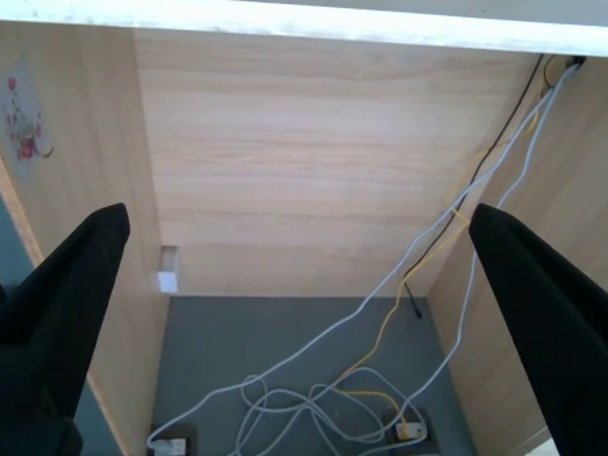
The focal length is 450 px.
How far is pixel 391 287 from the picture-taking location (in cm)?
125.5

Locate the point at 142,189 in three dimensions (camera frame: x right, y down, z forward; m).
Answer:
(-0.296, -0.069, 0.822)

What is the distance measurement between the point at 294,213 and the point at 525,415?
61.0 centimetres

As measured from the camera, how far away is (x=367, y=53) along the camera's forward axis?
797mm

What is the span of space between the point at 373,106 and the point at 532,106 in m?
0.285

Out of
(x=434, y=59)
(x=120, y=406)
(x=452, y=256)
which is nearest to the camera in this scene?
(x=120, y=406)

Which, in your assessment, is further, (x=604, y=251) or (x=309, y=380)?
(x=309, y=380)

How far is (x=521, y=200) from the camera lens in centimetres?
92.0

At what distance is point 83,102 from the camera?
0.505m

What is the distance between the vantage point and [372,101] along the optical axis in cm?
85.3

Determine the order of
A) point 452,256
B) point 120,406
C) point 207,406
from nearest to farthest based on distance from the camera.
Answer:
point 120,406
point 207,406
point 452,256

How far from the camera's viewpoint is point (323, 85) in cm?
81.8

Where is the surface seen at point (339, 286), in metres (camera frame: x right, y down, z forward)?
(0.093, 0.158, 1.234)

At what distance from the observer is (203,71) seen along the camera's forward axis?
2.528ft

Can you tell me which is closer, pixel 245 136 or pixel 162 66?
pixel 162 66

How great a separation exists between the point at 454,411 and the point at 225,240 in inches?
26.85

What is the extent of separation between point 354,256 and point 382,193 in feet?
0.679

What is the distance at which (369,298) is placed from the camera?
1.261 meters

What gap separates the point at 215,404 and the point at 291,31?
37.16 inches

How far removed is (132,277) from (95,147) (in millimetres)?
286

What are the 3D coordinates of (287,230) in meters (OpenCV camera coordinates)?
(-0.039, 0.008, 1.065)

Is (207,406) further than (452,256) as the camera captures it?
No

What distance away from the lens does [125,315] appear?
0.728m
